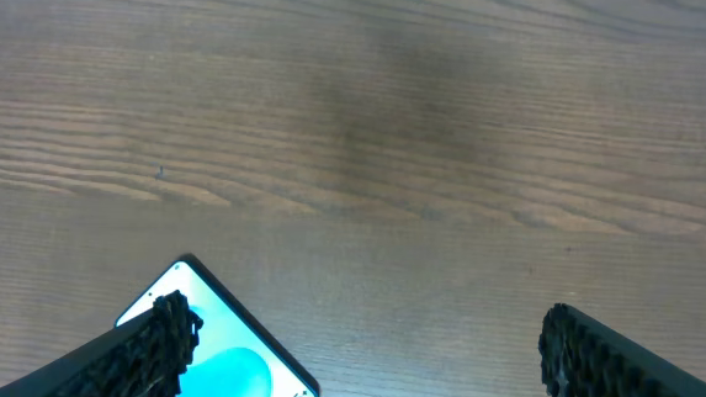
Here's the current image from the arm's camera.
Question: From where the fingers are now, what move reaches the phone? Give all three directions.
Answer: Left 3.6 inches / down 7.4 inches / forward 5.3 inches

